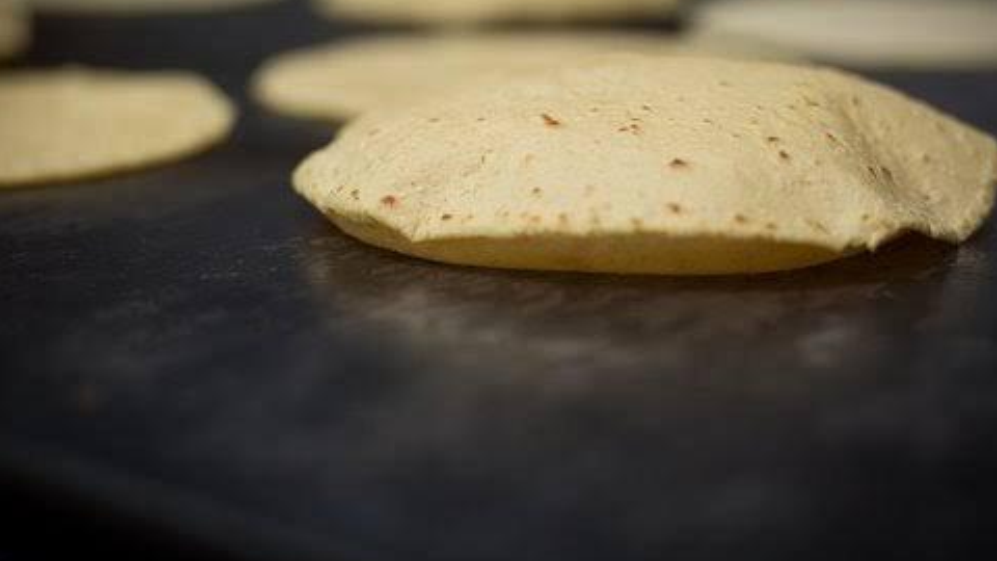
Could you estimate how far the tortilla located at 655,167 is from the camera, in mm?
Roughly 411 mm from the viewpoint.

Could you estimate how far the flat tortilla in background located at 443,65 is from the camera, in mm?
Roughly 597 mm from the viewpoint.

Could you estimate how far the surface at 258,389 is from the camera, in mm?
Roughly 363 mm from the viewpoint.

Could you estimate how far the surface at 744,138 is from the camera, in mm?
Roughly 423 mm from the viewpoint.

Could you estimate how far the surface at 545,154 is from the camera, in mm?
Roughly 420 mm from the viewpoint.

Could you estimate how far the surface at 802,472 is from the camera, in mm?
Roughly 335 mm from the viewpoint.

